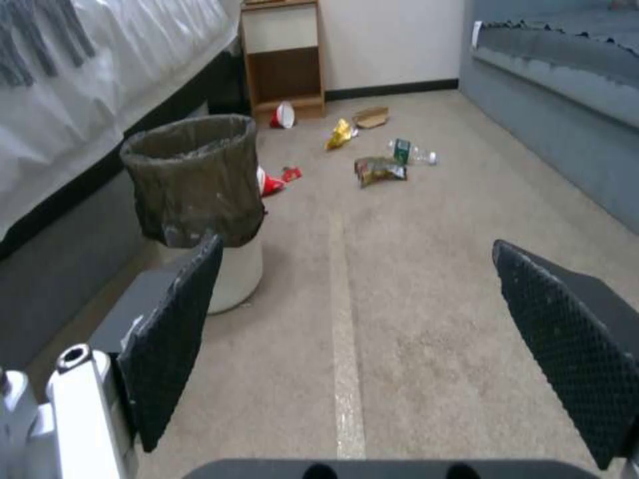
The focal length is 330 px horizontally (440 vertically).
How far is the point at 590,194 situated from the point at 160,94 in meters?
1.17

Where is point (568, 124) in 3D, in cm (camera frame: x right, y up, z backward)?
(71.3, 25.5, -91.7)

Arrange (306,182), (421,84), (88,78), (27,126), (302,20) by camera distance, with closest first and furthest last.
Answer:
(27,126) < (88,78) < (306,182) < (302,20) < (421,84)

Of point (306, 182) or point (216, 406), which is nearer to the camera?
point (216, 406)

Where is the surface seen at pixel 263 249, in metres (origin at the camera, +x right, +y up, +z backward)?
(-0.139, -0.012, -0.807)

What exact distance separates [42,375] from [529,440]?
77.4cm

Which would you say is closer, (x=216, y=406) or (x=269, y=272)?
(x=216, y=406)

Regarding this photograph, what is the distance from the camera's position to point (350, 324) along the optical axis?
23.43 inches

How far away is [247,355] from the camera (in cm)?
55.7

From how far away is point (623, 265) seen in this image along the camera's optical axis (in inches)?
24.99

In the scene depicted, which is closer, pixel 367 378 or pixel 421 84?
pixel 367 378

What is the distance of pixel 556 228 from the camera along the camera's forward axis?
756 millimetres

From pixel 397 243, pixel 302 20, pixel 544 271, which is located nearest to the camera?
pixel 544 271

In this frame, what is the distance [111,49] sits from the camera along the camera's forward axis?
656mm

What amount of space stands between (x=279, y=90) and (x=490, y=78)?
103.8 centimetres

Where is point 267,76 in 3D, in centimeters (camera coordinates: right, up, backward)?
(-27.7, 67.1, -174.0)

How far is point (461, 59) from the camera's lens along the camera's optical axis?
1.78 meters

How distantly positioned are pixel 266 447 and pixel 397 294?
336 millimetres

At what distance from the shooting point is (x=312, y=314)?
2.053 feet

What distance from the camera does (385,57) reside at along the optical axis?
1813 mm

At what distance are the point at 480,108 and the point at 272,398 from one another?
1501mm

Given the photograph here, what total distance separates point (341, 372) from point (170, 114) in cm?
80.7

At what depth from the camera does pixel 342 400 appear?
1.568 feet
